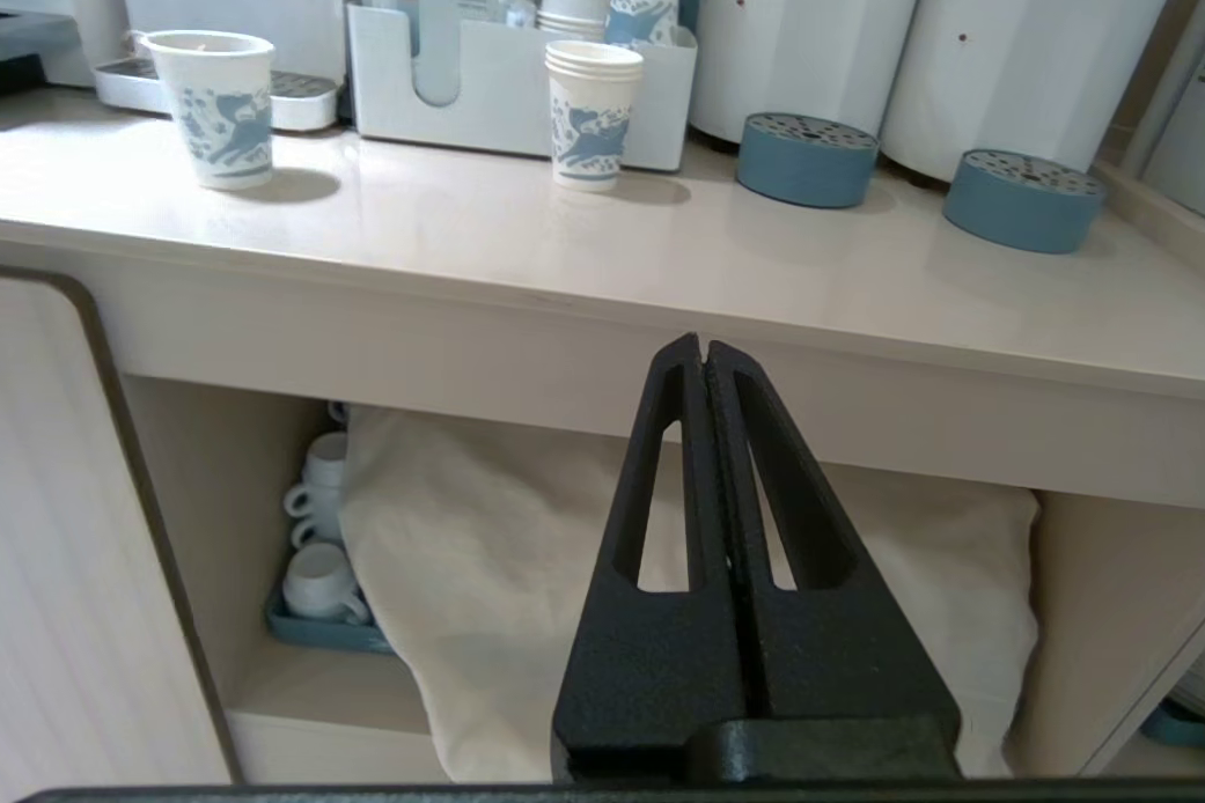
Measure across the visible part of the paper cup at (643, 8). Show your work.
Real size: about 5.5 cm
Edges: (609, 8), (677, 8)
Size in pixels = 677 - 609 = 68 px
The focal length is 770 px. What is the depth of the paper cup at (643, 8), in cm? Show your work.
Depth = focal length * real size / size in pixels = 770 * 5.5 / 68 = 62.3 cm
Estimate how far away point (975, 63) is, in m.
0.672
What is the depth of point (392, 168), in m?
0.597
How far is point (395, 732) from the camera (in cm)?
72.9
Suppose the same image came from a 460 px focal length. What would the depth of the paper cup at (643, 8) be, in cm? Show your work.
Depth = focal length * real size / size in pixels = 460 * 5.5 / 68 = 37.2 cm
